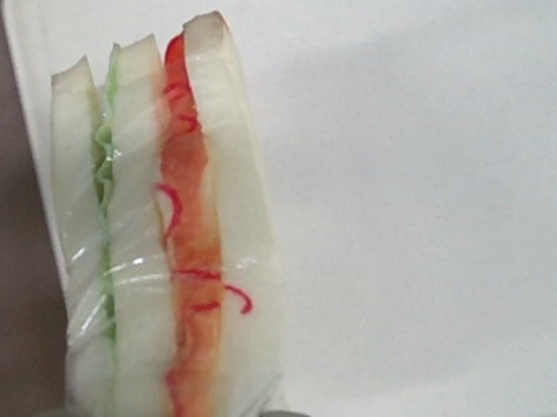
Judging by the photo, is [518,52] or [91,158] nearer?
[91,158]

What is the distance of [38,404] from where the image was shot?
0.28m

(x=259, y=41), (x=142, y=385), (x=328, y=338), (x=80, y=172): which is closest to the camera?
(x=142, y=385)

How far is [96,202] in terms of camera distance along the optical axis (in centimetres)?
13.5

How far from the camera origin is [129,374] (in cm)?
11.6

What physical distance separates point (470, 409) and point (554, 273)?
0.241 feet

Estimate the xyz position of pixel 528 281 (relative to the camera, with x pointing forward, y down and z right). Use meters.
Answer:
(0.293, 0.033, 0.112)

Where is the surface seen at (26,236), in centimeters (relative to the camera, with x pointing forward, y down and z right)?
(26.4, 1.2, -10.8)

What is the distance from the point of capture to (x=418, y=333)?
292 millimetres

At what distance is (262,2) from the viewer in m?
0.26

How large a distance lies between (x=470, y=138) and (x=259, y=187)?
6.58 inches

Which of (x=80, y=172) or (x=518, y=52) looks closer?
(x=80, y=172)

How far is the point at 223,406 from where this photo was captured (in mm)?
113

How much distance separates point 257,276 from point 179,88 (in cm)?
5.2

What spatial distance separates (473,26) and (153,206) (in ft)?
0.62

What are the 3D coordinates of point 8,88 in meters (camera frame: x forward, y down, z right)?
(0.251, -0.050, -0.112)

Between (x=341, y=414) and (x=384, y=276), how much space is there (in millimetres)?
67

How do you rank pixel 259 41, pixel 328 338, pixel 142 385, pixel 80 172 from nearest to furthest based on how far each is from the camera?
pixel 142 385, pixel 80 172, pixel 259 41, pixel 328 338

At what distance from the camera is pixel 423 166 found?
0.28m

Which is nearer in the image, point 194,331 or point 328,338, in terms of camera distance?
point 194,331

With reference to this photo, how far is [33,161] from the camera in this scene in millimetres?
258

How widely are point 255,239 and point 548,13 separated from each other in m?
0.20

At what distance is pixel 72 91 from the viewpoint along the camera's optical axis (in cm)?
15.9
